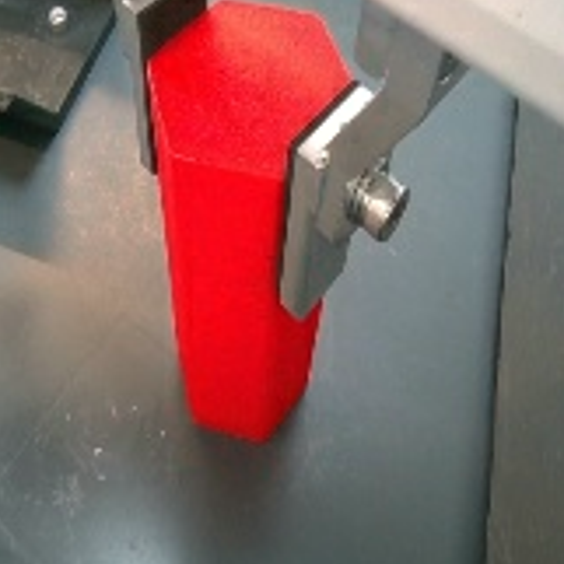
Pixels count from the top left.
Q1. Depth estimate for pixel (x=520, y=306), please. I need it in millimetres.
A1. 216 millimeters

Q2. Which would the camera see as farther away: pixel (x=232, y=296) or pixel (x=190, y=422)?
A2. pixel (x=190, y=422)

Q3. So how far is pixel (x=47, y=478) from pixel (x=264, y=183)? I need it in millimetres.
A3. 119 millimeters

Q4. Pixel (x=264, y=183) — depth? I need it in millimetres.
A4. 123 millimeters

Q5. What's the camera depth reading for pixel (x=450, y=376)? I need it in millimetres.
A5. 216 millimeters

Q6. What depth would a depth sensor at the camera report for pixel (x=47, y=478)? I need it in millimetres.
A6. 182 millimeters

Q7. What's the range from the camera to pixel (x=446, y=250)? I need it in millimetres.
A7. 243 millimeters

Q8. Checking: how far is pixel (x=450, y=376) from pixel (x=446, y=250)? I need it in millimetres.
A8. 46 millimeters

